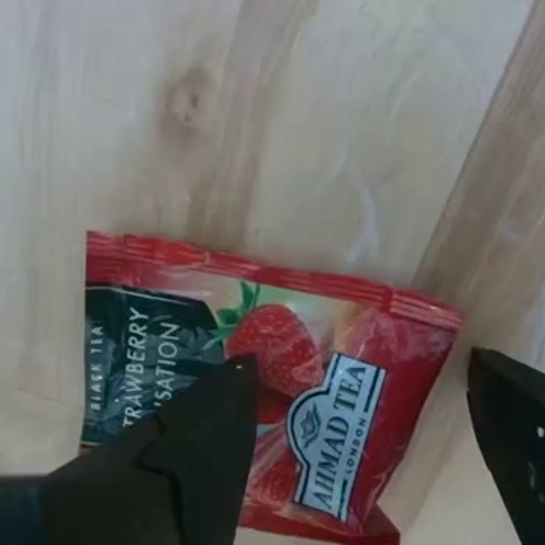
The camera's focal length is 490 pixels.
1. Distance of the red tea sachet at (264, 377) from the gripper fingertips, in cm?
2.2 centimetres
